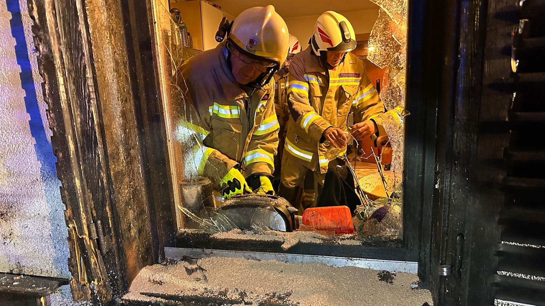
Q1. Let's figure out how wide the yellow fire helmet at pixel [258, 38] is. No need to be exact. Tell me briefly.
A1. Probably around 1 ft.

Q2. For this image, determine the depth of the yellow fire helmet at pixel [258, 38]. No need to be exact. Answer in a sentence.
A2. It's roughly 5 ft from the lens.

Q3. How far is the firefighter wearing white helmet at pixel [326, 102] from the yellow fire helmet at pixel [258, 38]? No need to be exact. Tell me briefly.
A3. Approximately 2 ft.

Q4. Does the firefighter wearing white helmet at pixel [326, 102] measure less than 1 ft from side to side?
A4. No

